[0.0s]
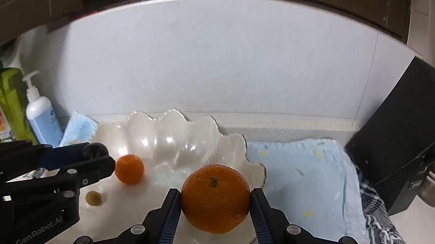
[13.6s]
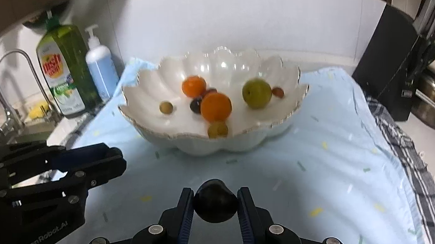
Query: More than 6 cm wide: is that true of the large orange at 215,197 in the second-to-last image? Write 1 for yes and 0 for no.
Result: 0
